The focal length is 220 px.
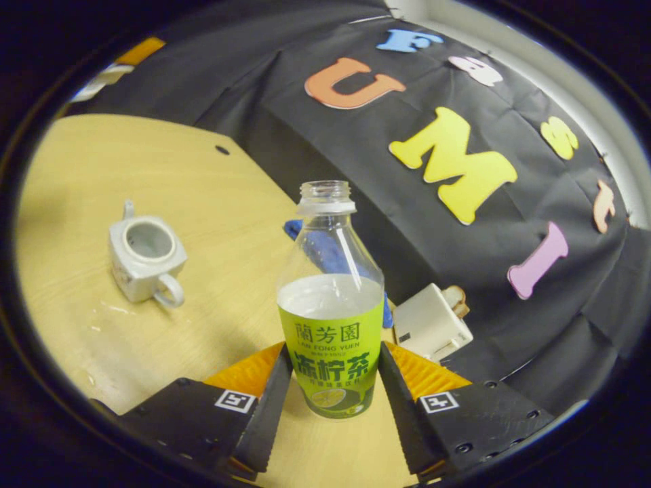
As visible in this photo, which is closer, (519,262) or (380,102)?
(519,262)

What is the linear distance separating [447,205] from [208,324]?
25.17 inches

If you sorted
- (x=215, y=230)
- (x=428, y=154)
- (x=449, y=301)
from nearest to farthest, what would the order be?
1. (x=215, y=230)
2. (x=449, y=301)
3. (x=428, y=154)

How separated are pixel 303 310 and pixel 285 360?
0.05 meters

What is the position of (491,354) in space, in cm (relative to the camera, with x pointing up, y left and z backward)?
(-44.0, -57.4, -49.7)

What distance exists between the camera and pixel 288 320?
101mm

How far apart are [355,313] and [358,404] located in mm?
94

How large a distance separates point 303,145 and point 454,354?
0.95m

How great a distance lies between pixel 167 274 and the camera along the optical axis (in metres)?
0.14

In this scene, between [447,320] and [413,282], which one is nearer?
[447,320]

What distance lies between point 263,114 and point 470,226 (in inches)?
33.67

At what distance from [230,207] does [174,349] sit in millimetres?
349

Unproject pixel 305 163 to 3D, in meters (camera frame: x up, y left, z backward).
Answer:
(0.291, 0.066, -0.647)

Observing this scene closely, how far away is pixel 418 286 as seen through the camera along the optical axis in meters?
0.60

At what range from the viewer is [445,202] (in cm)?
55.3

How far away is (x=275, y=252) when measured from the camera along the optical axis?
0.42m

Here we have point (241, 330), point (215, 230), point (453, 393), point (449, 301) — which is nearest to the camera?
point (453, 393)

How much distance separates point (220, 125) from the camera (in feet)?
2.44

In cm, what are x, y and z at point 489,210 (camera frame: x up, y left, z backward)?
(12.0, -49.2, -51.2)

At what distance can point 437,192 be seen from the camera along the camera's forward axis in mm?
557

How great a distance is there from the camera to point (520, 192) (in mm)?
471

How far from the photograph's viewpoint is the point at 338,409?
108 mm
